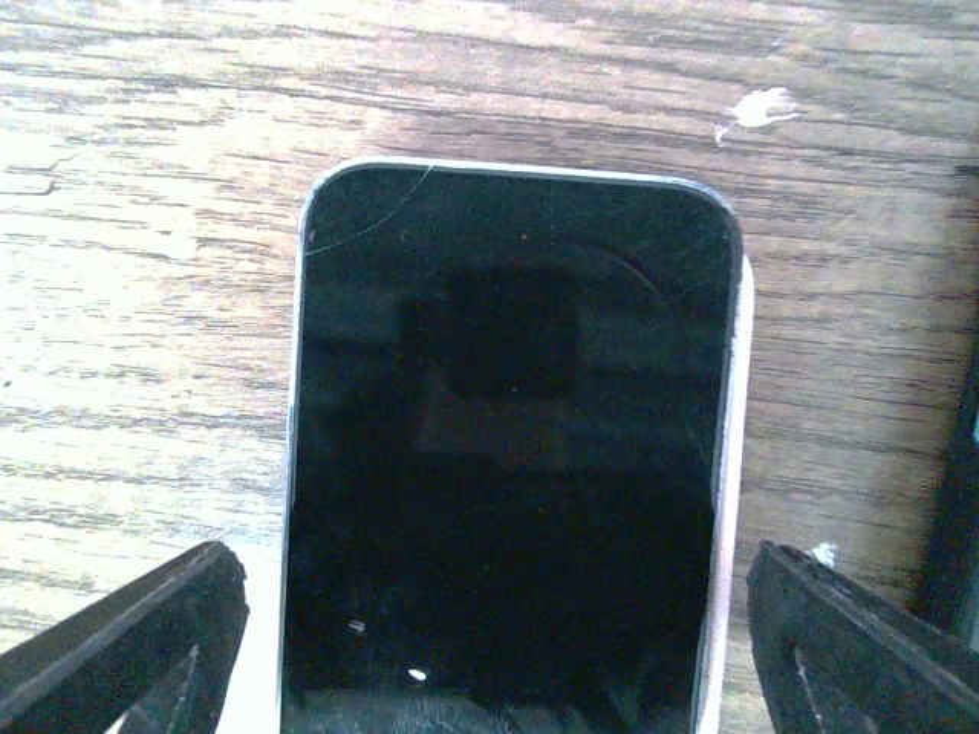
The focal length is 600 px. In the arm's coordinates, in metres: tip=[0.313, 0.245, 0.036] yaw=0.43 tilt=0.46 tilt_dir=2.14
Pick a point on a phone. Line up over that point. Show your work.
Phone: pixel (525, 335)
Spot straight below the gripper: (497, 577)
Error right in the image ≈ 0.004 m
Error up in the image ≈ 0.040 m
Image right, in the arm's axes = (cos(yaw), sin(yaw)) = (cos(0.43), sin(0.43)) = (0.909, 0.417)
Image up, in the arm's axes = (-sin(yaw), cos(yaw)) = (-0.417, 0.909)
Move = error right · image right + error up · image up = 0.004 · (0.909, 0.417) + 0.040 · (-0.417, 0.909) = (-0.013, 0.038) m
Goal = tip + move = (0.313, 0.245) + (-0.013, 0.038) = (0.300, 0.283) m
Length of the move = √((-0.013)² + 0.038²) = 0.040 m
Lined up before moving (within 0.02 m)? 0.040 ≥ 0.02, so no
